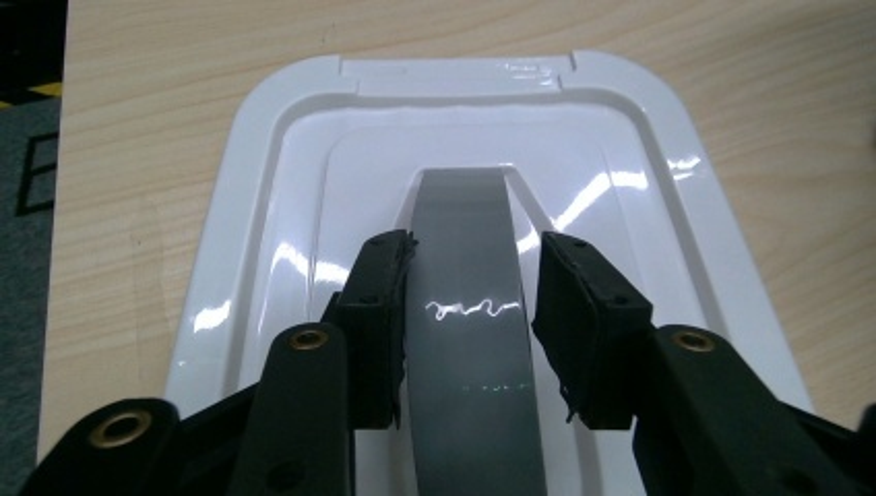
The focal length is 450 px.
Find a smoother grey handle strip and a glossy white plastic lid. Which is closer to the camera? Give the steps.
Smoother grey handle strip: pixel (476, 437), depth ≈ 7.7 cm
Glossy white plastic lid: pixel (573, 120), depth ≈ 17.1 cm
Comparison: 7.7 < 17.1
Closer to the camera: smoother grey handle strip
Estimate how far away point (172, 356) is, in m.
0.13
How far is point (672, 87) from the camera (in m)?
0.19
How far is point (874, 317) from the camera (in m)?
0.14
